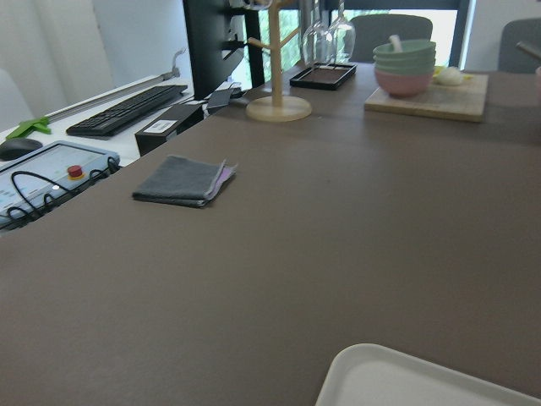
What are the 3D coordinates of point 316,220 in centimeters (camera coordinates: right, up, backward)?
(5.9, -2.0, -51.2)

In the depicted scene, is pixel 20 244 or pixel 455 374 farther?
pixel 20 244

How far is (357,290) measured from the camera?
1.329 feet

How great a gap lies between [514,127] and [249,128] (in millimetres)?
506

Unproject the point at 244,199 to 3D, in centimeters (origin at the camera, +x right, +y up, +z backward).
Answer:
(-3.8, 0.9, -56.4)

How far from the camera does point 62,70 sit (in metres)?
1.99

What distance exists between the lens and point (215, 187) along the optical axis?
57.4cm

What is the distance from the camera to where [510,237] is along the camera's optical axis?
468 millimetres

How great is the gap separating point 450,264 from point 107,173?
0.60 m

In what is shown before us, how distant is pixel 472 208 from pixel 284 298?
0.965ft

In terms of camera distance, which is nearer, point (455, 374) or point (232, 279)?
point (455, 374)

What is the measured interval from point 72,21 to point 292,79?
54.00 inches

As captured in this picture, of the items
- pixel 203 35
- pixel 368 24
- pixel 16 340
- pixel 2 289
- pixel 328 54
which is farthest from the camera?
pixel 368 24

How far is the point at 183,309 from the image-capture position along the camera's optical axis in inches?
15.43

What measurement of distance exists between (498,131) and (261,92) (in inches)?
20.99

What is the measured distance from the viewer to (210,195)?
0.56 m

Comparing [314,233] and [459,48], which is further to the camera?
[459,48]

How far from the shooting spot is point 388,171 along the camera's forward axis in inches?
24.30

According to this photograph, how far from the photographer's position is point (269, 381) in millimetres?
323

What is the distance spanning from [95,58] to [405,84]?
1.62 meters

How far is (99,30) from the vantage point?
181.3 centimetres

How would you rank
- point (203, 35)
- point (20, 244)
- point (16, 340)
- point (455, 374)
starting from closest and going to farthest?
point (455, 374) → point (16, 340) → point (20, 244) → point (203, 35)

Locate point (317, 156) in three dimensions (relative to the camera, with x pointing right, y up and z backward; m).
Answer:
(0.079, 0.082, -0.668)
